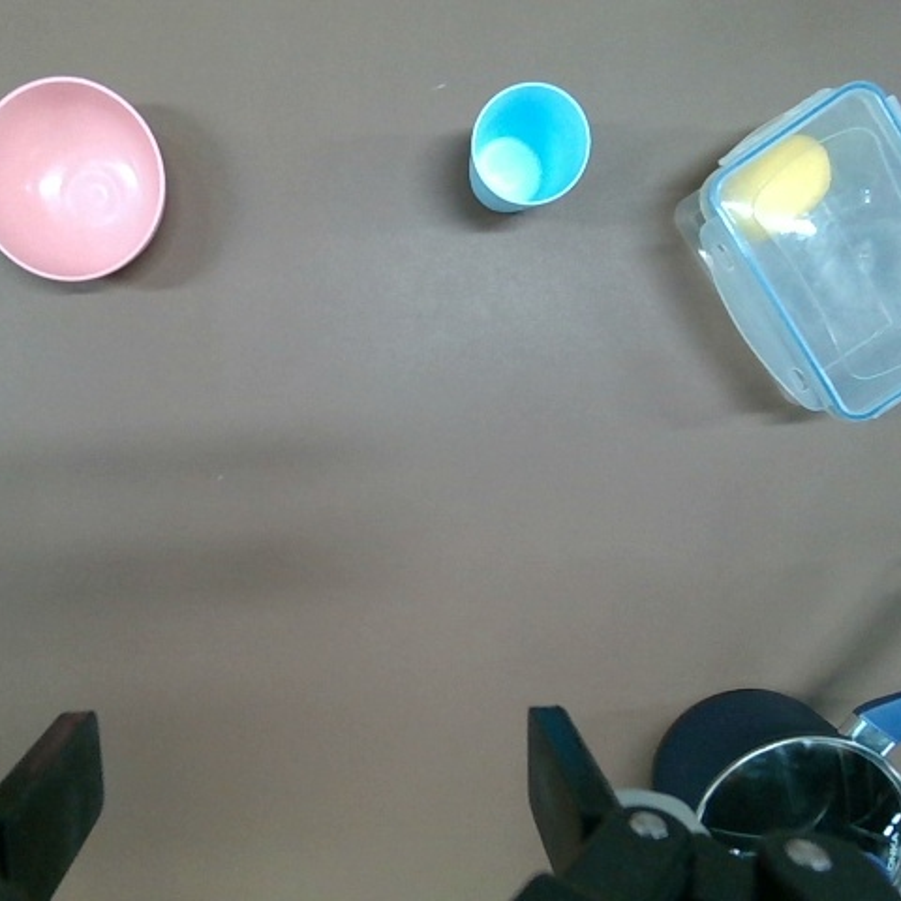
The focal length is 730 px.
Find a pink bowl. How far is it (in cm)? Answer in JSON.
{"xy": [66, 167], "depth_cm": 53.1}
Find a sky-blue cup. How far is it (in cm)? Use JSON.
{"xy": [530, 151], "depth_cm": 53.4}
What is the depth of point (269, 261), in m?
0.55
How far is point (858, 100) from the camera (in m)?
0.47
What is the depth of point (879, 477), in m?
0.57
